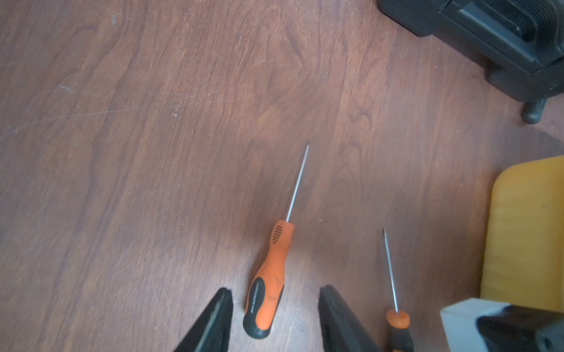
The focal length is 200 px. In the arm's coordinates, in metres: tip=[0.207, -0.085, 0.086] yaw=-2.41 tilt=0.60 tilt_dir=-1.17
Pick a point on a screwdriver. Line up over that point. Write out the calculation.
Screwdriver: pixel (267, 286)
Spot straight below the gripper: (258, 252)
Error right in the image ≈ 0.004 m
Error up in the image ≈ -0.018 m
Image right, in the arm's axes = (cos(yaw), sin(yaw)) = (cos(-2.41), sin(-2.41)) = (-0.744, -0.668)
Image up, in the arm's axes = (-sin(yaw), cos(yaw)) = (0.668, -0.744)
Move = error right · image right + error up · image up = 0.004 · (-0.744, -0.668) + (-0.018) · (0.668, -0.744) = (-0.015, 0.011) m
Target = tip + move = (0.207, -0.085) + (-0.015, 0.011) = (0.192, -0.074) m
Length of the move = √((-0.015)² + 0.011²) = 0.019 m
Lined up before the move (within 0.02 m)? 0.019 < 0.02, so yes
